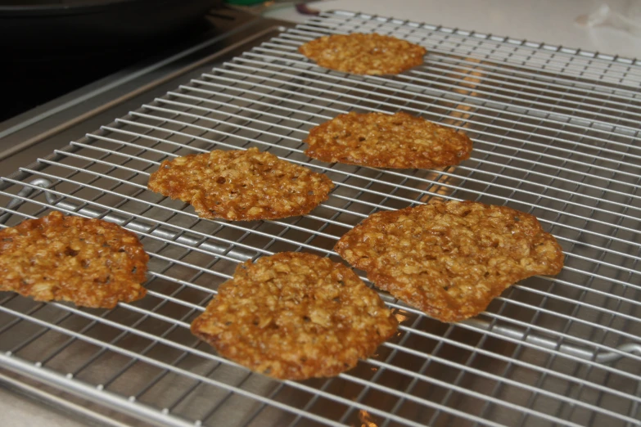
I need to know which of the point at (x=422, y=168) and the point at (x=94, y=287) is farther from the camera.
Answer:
point at (x=422, y=168)
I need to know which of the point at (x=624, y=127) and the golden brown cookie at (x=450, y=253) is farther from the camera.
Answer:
point at (x=624, y=127)
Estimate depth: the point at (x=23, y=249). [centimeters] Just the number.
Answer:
40.6
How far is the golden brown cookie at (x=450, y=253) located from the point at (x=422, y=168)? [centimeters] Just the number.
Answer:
6.8
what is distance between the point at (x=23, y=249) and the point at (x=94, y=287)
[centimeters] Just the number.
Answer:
3.8
